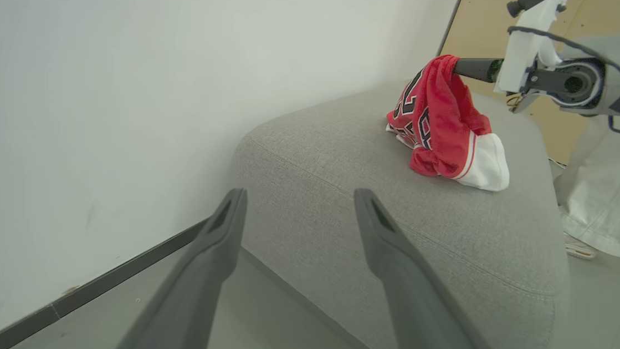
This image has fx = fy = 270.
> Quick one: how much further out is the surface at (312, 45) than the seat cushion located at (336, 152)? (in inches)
around 9.0 in
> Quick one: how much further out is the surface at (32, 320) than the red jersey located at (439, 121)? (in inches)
around 2.9 in
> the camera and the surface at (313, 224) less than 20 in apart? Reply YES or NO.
YES
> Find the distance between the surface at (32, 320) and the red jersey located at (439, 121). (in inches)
around 27.6 in
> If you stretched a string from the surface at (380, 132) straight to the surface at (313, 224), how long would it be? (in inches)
around 8.3 in
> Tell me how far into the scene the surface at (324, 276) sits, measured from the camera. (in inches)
around 16.3 in
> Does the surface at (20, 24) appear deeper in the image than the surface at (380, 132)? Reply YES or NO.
NO
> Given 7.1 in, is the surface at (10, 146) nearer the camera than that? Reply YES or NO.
NO
